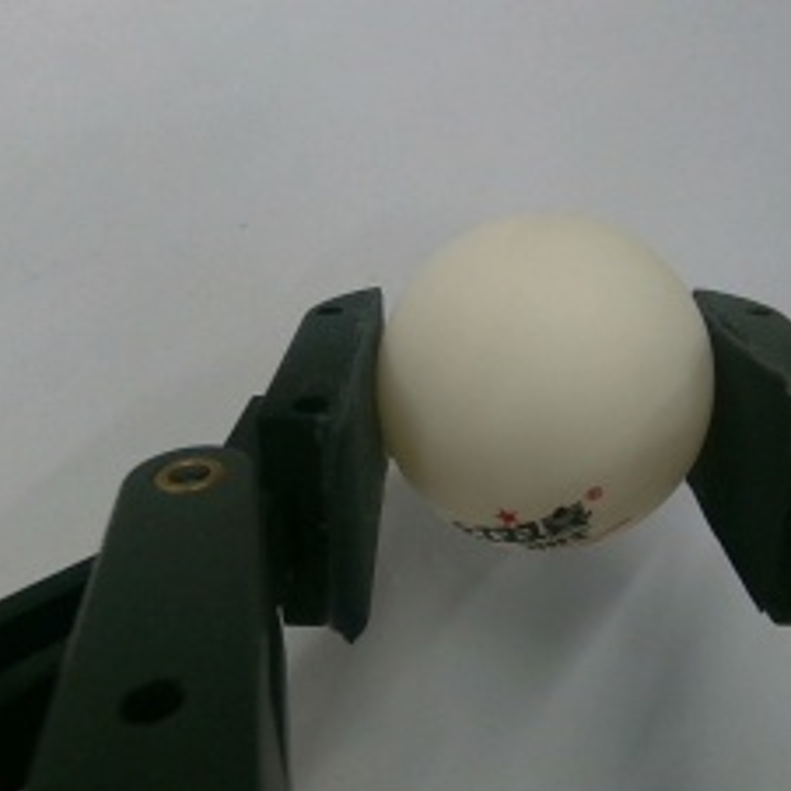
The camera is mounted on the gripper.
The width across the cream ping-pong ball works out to 3.9 centimetres.
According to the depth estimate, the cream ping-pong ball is 7.5 centimetres from the camera.
